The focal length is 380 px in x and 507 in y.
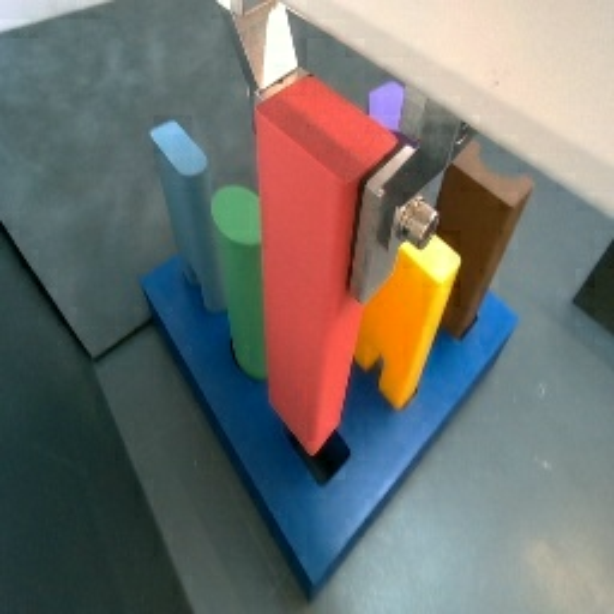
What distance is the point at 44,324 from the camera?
292mm

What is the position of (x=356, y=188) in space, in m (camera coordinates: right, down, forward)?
(0.016, -0.027, 0.109)

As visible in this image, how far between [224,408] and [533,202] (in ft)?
1.398

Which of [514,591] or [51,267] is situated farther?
[51,267]

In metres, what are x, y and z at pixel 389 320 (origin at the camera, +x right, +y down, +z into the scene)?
(0.056, 0.005, 0.233)

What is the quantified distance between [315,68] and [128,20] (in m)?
0.201

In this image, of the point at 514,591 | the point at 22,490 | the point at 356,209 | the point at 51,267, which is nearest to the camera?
the point at 356,209

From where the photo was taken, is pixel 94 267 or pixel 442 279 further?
pixel 94 267

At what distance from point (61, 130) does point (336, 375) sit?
0.292 meters

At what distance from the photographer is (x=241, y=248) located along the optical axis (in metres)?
0.202

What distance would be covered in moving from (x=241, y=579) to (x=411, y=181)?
9.32 inches

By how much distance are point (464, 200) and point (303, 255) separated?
154 mm

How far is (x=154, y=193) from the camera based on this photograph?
356 mm

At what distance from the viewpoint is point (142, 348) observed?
34.8 cm

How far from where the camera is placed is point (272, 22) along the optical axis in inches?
4.71

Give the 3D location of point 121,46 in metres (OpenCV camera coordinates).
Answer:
(-0.162, -0.179, 0.337)

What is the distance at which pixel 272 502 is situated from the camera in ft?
0.768

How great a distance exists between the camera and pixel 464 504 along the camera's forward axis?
11.22 inches

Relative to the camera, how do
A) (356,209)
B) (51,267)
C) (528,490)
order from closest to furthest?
(356,209)
(528,490)
(51,267)

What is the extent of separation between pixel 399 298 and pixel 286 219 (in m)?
0.106

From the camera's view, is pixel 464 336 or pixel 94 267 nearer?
pixel 464 336

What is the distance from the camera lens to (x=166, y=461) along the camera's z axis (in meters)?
0.298

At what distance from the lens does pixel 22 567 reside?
6.03 inches
